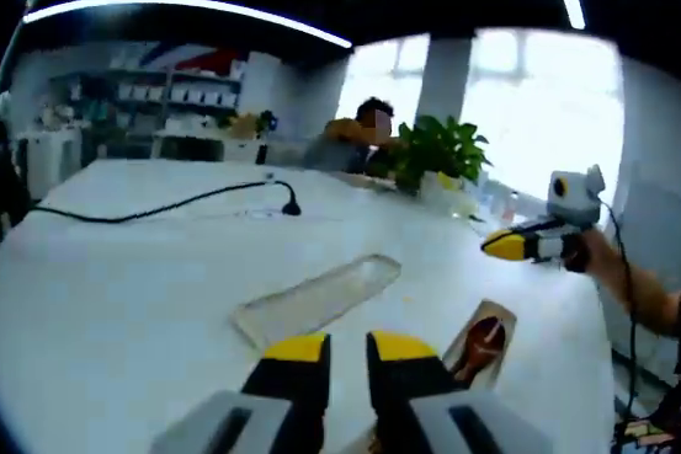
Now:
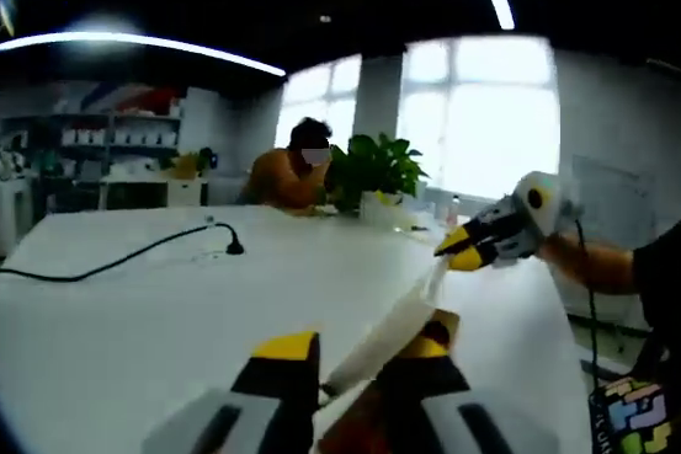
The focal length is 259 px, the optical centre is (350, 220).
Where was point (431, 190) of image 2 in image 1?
[491, 182]
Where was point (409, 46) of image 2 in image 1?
[479, 31]
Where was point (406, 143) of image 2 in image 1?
[474, 128]
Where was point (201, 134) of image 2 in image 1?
[262, 98]
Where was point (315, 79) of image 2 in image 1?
[382, 54]
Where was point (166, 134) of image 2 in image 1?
[226, 95]
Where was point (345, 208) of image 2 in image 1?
[405, 186]
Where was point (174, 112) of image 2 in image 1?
[235, 74]
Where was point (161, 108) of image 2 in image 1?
[222, 70]
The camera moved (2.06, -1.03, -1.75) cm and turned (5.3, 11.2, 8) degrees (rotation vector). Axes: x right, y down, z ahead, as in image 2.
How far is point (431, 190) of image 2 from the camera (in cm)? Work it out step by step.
Same point in image 1: (491, 182)
Lens distortion: too large to triangulate
Depth by eye ≈ 252.4 cm
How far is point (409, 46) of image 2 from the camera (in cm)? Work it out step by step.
Same point in image 1: (479, 31)
Lens distortion: too large to triangulate
Depth by eye ≈ 250.4 cm
